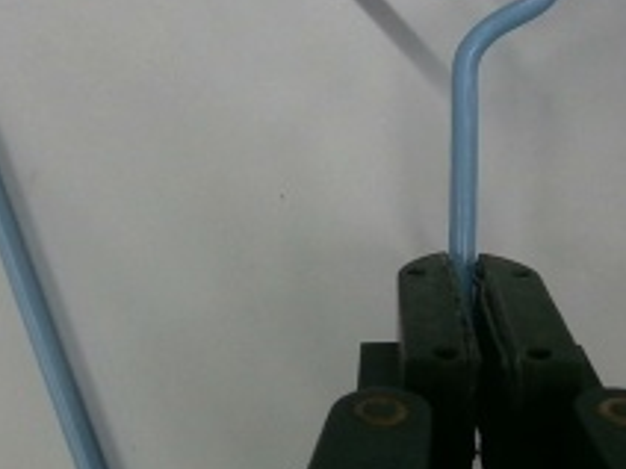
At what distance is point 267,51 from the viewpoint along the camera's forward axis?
0.134 m

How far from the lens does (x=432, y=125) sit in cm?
12.6

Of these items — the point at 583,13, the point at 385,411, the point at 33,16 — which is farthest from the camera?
the point at 33,16

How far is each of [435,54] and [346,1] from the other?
2.1 cm

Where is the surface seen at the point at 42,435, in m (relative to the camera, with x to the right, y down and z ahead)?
(-0.055, 0.042, 0.140)

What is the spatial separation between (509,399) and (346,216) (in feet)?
0.209

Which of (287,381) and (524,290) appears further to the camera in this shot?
(287,381)

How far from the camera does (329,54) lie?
13.2 centimetres

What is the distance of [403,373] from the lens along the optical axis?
2.87 inches

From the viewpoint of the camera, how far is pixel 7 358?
5.60 inches

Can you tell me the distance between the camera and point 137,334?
0.136m

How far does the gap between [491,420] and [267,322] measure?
6.2 cm

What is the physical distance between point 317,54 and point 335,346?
0.059 meters

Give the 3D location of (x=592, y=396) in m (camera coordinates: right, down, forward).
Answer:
(0.031, 0.018, 0.067)

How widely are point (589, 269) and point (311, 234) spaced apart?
55 mm

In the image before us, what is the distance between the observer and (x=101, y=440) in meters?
0.137

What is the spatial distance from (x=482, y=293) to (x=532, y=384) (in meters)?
0.023

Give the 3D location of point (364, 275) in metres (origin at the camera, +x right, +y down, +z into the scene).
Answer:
(0.011, 0.008, 0.127)

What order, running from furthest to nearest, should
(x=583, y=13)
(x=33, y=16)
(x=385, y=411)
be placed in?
(x=33, y=16) → (x=583, y=13) → (x=385, y=411)

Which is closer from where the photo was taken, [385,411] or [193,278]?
[385,411]

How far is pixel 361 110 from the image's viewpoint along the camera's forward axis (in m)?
0.129

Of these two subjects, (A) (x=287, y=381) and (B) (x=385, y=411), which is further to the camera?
(A) (x=287, y=381)

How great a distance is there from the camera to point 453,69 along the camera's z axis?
12.3 centimetres
